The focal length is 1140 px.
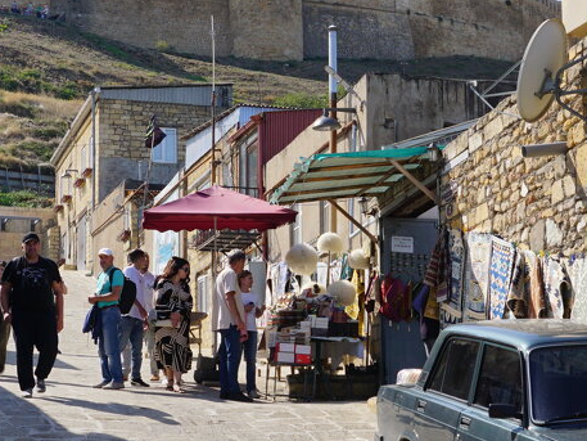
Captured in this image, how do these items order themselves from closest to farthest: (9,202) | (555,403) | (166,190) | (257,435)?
(555,403) → (257,435) → (166,190) → (9,202)

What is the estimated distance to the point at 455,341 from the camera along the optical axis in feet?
25.0

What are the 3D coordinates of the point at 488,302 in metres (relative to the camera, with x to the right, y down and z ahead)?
(2.01, 0.85, 11.70)

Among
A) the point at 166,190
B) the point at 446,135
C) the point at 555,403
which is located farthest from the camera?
the point at 166,190

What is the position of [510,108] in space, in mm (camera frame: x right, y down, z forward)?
(2235, -1142, 11796)

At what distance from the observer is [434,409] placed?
293 inches

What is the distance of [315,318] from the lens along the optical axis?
47.2 ft

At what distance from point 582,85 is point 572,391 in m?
4.59

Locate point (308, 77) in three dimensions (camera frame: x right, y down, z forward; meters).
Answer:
(1.02, -9.27, 75.22)

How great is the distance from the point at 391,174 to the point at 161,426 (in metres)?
4.62

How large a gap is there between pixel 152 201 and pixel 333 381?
17199 mm

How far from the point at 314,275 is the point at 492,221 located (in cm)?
655

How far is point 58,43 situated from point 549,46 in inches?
2718

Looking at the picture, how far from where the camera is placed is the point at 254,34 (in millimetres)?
78776

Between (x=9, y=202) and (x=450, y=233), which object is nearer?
(x=450, y=233)

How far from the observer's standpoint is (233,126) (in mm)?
27784

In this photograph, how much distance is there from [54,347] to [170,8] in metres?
70.4

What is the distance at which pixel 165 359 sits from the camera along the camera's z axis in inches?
566

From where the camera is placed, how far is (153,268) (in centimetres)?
3229

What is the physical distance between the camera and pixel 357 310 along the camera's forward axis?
16024 millimetres

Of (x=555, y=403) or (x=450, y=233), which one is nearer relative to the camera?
(x=555, y=403)

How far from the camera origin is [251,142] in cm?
2603
